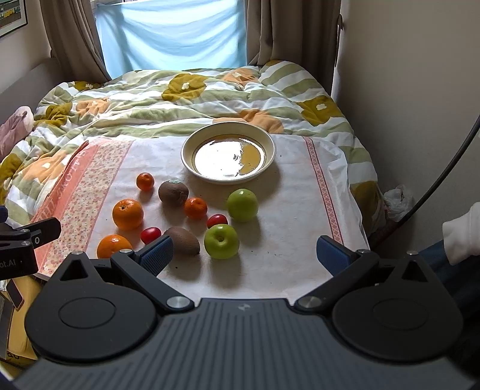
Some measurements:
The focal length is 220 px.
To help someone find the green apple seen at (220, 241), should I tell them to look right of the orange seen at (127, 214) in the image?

yes

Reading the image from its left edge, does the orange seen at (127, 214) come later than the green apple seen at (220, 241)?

no

